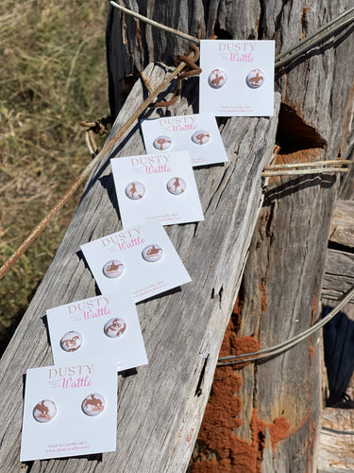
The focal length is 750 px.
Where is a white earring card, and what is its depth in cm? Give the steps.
Position in the image: (136, 261)
Edges: (84, 255), (183, 266)
Apparent size = sqrt((183 - 84)^2 + (266 - 255)^2) = 100 px
Real size: about 5.5 cm
Depth = focal length * real size / apparent size = 750 * 5.5 / 100 = 41.2 cm
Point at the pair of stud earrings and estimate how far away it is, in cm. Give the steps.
Position in the image: (51, 409)
Edges: (32, 412), (105, 402)
Apparent size = sqrt((105 - 32)^2 + (412 - 402)^2) = 74 px
Real size: about 3.7 cm
Depth = focal length * real size / apparent size = 750 * 3.7 / 74 = 37.5 cm
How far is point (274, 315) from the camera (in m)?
0.570
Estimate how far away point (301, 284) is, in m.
0.561
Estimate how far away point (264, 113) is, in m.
0.457
